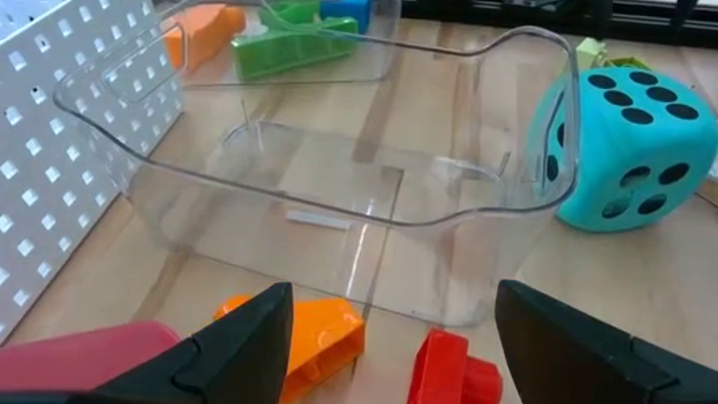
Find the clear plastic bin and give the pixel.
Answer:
[326, 178]

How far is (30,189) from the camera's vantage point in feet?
0.788

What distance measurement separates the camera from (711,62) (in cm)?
46.1

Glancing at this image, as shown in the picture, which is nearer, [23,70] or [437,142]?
[23,70]

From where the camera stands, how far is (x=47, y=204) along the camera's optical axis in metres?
0.252

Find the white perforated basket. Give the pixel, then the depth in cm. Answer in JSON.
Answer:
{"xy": [16, 151], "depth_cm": 23.0}

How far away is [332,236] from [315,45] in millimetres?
238

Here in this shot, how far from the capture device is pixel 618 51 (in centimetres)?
47.8

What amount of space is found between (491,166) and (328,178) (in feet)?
0.417

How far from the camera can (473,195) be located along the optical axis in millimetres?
319

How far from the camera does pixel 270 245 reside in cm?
28.4

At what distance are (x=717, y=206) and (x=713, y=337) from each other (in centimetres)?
11.8

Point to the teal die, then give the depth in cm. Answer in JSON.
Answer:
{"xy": [624, 146], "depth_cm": 24.3}

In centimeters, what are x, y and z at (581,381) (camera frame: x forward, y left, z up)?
(7.0, -3.7, -3.0)

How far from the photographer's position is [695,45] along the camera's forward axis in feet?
1.586

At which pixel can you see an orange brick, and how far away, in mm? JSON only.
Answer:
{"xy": [307, 338], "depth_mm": 205}

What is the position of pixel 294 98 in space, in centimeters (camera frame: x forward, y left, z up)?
(40.8, 6.0, 9.5)

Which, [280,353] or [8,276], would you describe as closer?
[280,353]

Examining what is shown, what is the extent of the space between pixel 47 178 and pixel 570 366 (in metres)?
0.283

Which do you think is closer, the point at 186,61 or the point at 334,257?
the point at 334,257

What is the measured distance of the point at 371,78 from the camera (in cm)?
43.2

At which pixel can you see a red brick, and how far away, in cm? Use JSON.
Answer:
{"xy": [453, 400], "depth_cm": 18.2}
